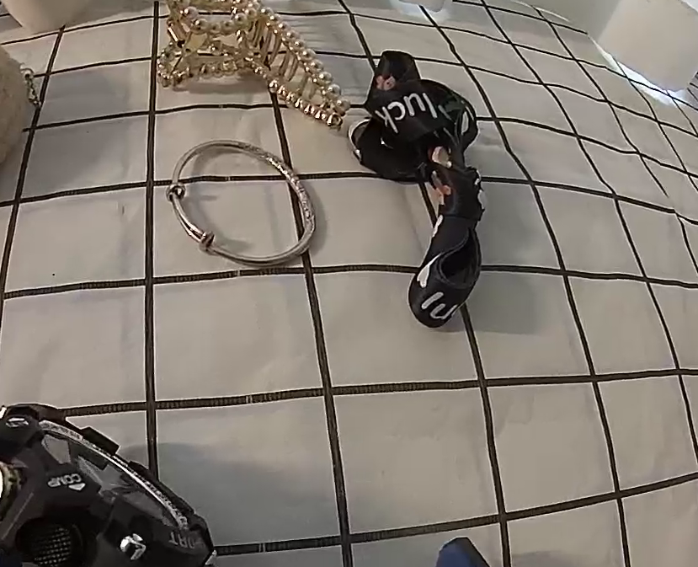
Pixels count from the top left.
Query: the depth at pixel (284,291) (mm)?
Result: 150 mm.
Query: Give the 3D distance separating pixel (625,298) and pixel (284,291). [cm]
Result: 13.1 cm
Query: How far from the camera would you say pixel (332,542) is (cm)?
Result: About 11.7 cm.
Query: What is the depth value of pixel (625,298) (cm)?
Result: Looks like 18.2 cm.
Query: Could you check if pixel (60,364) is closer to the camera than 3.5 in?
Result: Nope.
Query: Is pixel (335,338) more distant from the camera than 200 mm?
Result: Nope.
